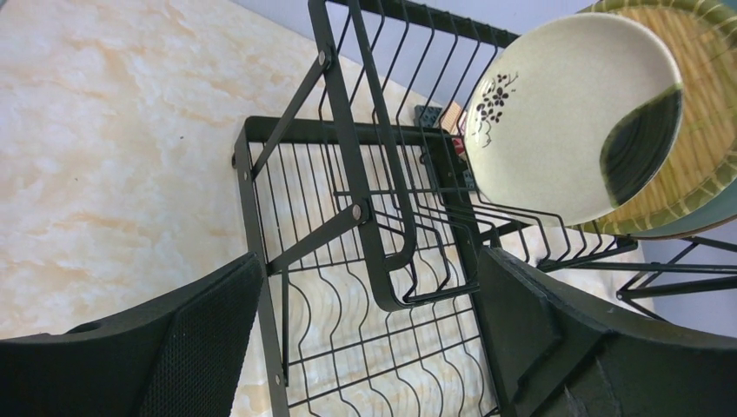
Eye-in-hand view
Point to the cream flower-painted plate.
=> (556,122)
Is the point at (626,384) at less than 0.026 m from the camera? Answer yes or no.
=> No.
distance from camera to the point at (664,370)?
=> Approx. 0.056 m.
